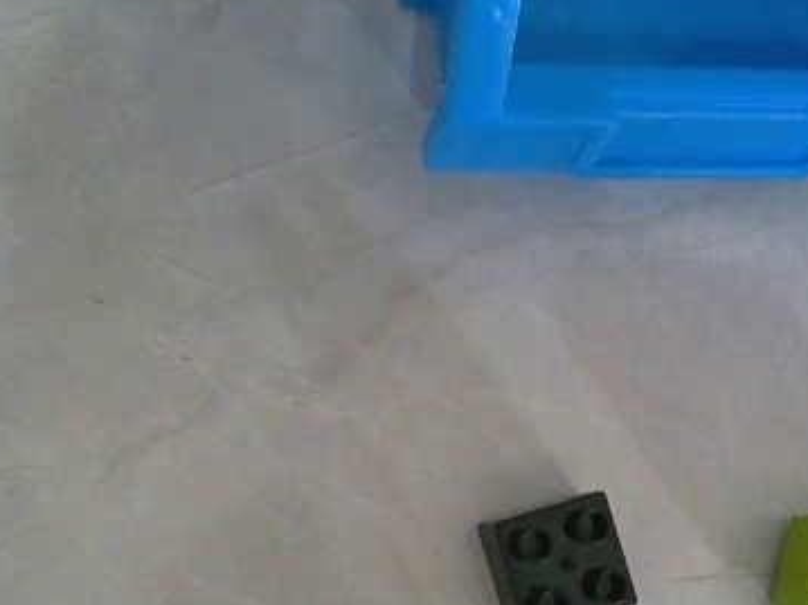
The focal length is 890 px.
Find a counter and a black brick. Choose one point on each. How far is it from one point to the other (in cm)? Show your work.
Counter: pixel (133, 322), depth ≈ 23.3 cm
Black brick: pixel (557, 563), depth ≈ 22.7 cm
Difference across the image ≈ 12.7 cm
Depth difference = 23.3 − 22.7 = 0.6 cm
Distance = √(difference across the image² + depth difference²) = √(12.7² + 0.6²) = 12.7 cm
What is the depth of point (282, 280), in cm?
24.2
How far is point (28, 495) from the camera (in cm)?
22.2
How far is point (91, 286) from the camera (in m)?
0.23
